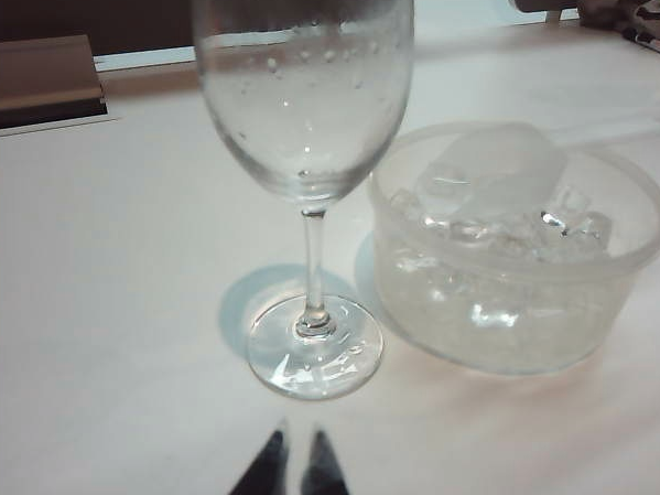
Prompt: distance from camera to the ice cubes located at (515, 232)?
Response: 31.3 centimetres.

Prompt: Estimate how far from the lens the spot at pixel (542, 159) is.
Response: 31.9 centimetres.

Prompt: Give me the range from the camera to the spot at pixel (4, 53).
Response: 52.8 centimetres.

Prompt: Is the spot at pixel (277, 146) farther from the camera than the spot at pixel (354, 443), or is it the other way around?
Response: The spot at pixel (354, 443).

Prompt: Identify the one closer to the camera: the spot at pixel (464, 321) or the spot at pixel (570, 227).
Response: The spot at pixel (464, 321).

Prompt: Measure the straight-line distance from the ice cubes located at (515, 232) to the spot at pixel (570, 227).
Response: 3.2 centimetres.

